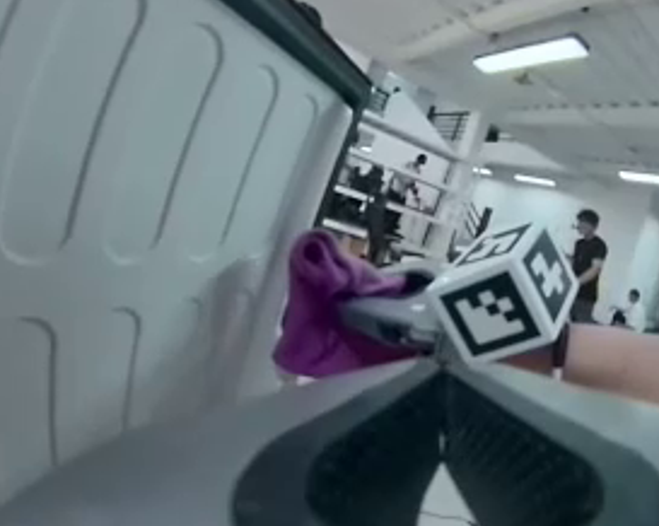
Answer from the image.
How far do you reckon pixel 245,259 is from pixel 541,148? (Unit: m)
4.50
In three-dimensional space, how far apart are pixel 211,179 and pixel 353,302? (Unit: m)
0.15
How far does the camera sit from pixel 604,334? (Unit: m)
0.23
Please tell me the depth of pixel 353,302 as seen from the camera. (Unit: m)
0.32
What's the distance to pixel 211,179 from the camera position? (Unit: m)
0.24
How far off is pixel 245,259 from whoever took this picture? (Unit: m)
0.30
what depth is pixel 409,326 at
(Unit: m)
0.27
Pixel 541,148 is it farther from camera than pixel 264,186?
yep
